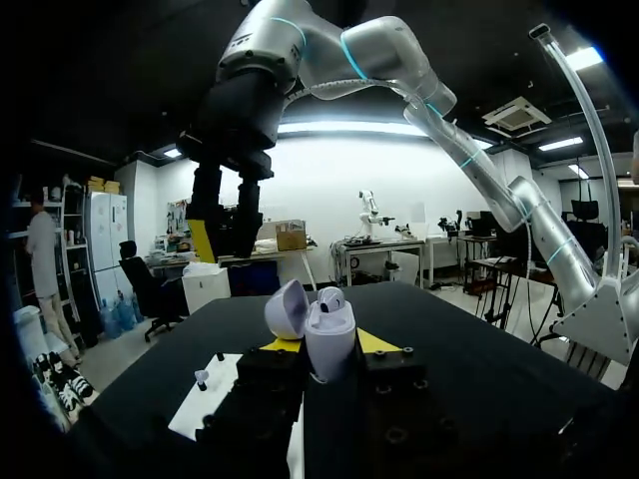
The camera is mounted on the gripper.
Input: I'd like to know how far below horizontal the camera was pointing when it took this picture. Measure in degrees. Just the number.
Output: 3
